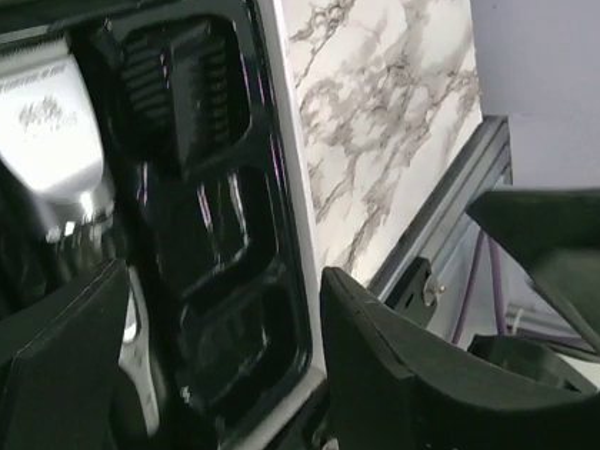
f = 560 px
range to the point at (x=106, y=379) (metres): 0.125
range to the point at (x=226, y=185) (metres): 0.223
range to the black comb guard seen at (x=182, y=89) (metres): 0.197
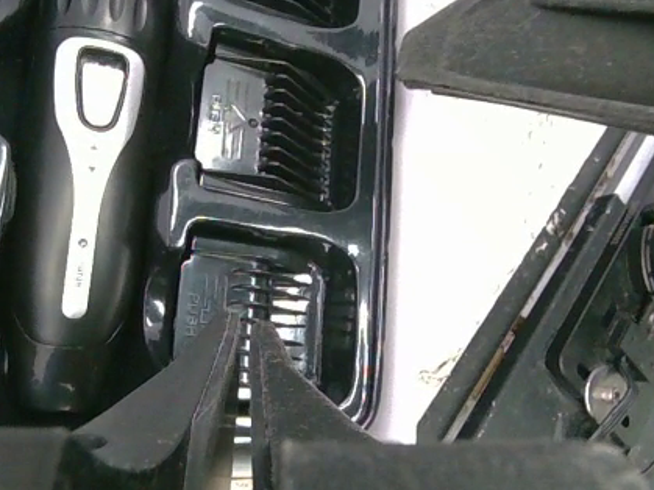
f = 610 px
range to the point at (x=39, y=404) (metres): 0.151
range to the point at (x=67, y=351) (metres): 0.155
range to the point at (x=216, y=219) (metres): 0.174
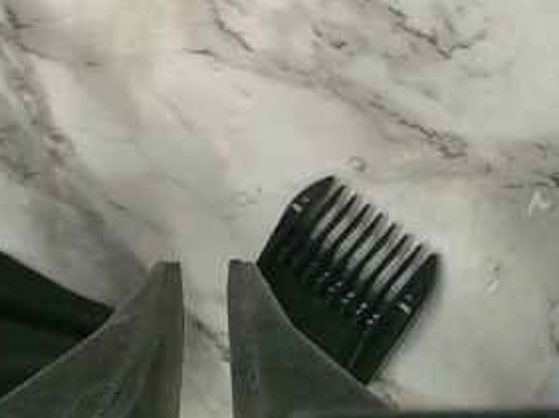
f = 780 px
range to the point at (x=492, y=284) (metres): 0.214
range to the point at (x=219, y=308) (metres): 0.267
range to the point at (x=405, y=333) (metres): 0.228
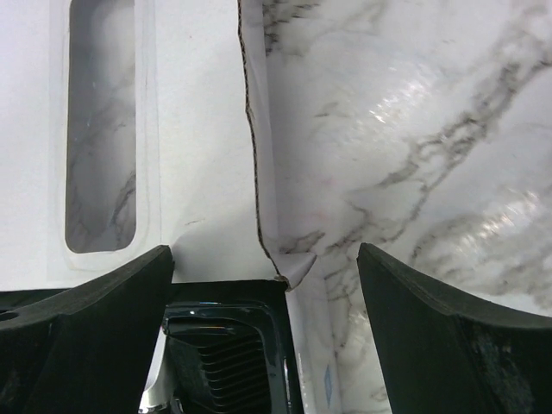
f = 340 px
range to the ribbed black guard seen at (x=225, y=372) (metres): 0.159
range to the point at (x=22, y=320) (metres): 0.071
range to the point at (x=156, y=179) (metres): 0.162
